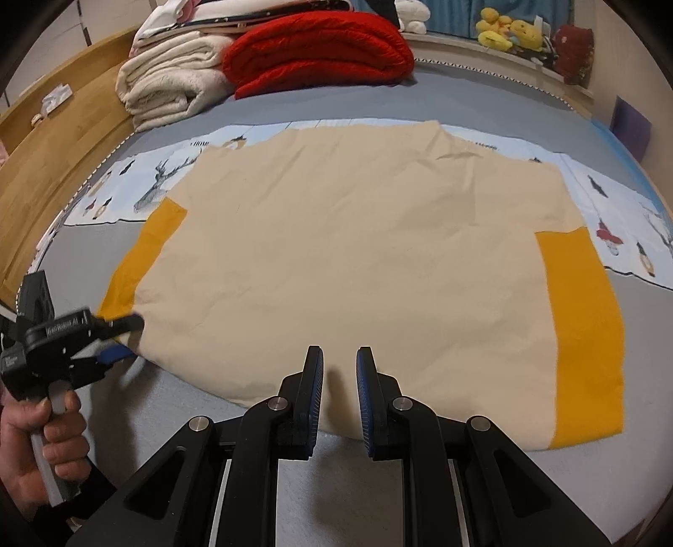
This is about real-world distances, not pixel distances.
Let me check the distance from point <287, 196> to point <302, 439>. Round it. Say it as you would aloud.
Twenty-five centimetres
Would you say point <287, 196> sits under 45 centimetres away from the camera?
Yes
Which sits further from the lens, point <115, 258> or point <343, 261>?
Point <115, 258>
